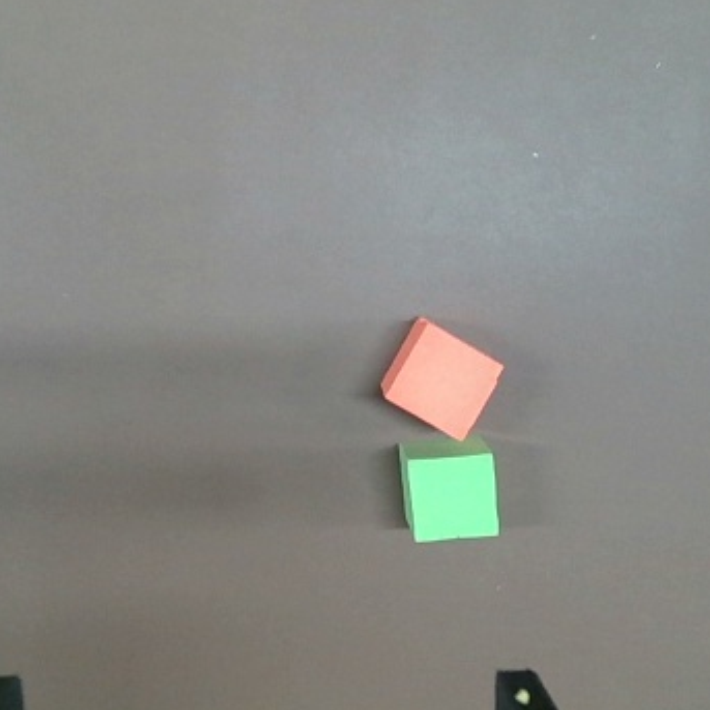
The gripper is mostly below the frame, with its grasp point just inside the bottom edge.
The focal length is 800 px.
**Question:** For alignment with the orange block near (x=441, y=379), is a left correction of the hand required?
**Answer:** nope

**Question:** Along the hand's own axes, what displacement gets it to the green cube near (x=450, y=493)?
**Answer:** You'd move 106mm right, 54mm down and 380mm forward.

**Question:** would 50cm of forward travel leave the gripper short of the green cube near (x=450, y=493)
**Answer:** nope

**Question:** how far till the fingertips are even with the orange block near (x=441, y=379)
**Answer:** Around 375mm to go.

